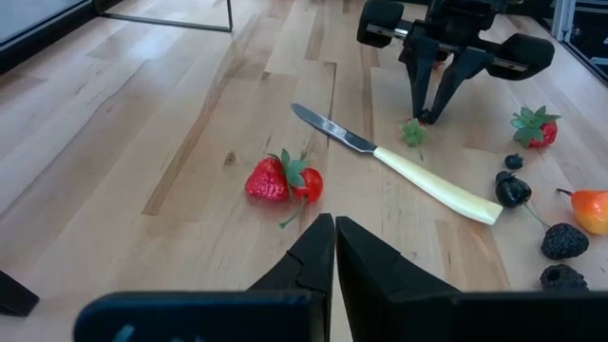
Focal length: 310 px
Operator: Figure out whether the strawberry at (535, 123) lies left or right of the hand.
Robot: The strawberry at (535, 123) is positioned to the gripper's right.
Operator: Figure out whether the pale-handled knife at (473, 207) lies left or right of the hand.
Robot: The pale-handled knife at (473, 207) is positioned to the gripper's right.
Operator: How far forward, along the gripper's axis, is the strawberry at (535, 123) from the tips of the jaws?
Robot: The along-axis distance from the fingertips to the strawberry at (535, 123) works out to 19.9 centimeters.
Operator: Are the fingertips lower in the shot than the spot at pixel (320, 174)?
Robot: Yes.
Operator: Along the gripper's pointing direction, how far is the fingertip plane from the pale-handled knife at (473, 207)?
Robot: The forward distance from the fingertips along the approach axis to the pale-handled knife at (473, 207) is 11.5 centimeters.
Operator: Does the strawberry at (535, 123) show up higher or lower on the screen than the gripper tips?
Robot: In the image, the strawberry at (535, 123) appears higher than the gripper tips.
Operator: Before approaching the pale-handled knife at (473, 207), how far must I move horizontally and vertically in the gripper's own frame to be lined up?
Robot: Aligning the claw with the pale-handled knife at (473, 207) in the gripper's own frame takes 11.7 centimeters to the right and 4.8 centimeters down.
